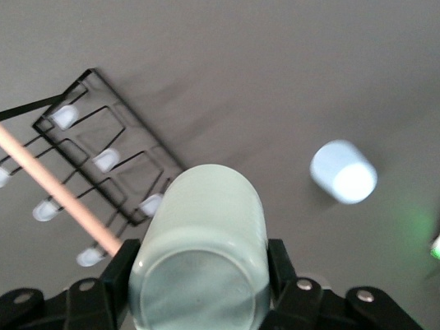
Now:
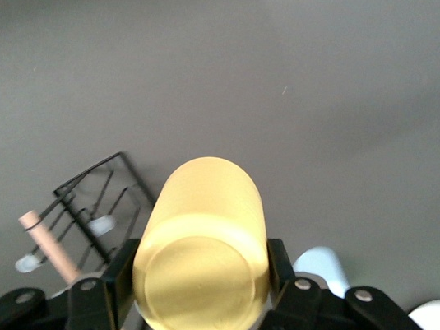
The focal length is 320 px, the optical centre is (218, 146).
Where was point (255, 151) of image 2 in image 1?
[238, 38]
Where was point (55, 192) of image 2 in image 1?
[33, 125]
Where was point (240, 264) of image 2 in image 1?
moved
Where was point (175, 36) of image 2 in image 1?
out of view
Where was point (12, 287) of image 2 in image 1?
[17, 243]
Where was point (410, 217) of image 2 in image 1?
[435, 85]
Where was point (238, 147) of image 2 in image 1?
[219, 36]
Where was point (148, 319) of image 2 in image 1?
moved
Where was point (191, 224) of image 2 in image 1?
moved
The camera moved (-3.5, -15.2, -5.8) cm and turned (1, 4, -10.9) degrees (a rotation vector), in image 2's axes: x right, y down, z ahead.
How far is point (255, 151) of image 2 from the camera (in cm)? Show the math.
In image 1: (238, 38)
Lens distortion: small
With the camera's turn undone = (238, 38) rotated by (-1, -4, 10.9) degrees = (235, 48)
Parallax in y = 48 - 151 = -103 px
Pixels from centre = 48 - 146 = -98 px
Depth = (focal length * move down - pixels from centre * move ahead) / parallax = (320 * (-15.2) - (-98) * (-5.8)) / (-103) = (-4864 - 568.4) / (-103) = -5432.4 / (-103) = 52.7 cm
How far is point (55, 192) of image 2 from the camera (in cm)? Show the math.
In image 1: (33, 125)
Lens distortion: small
With the camera's turn undone = (33, 125) rotated by (-1, -4, 10.9) degrees = (10, 92)
Parallax in y = 92 - 192 = -100 px
Pixels from centre = 92 - 146 = -54 px
Depth = (focal length * move down - pixels from centre * move ahead) / parallax = (320 * (-15.2) - (-54) * (-5.8)) / (-100) = (-4864 - 313.2) / (-100) = -5177.2 / (-100) = 51.8 cm
